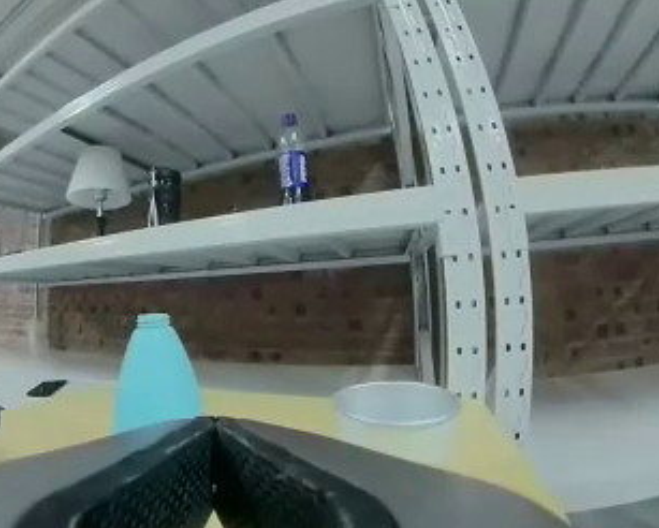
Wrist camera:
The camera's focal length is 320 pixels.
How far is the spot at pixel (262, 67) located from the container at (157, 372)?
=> Roughly 75.5 cm.
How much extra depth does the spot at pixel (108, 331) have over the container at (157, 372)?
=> 110.1 cm.
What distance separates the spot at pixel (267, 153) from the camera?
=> I'd say 113.9 cm.
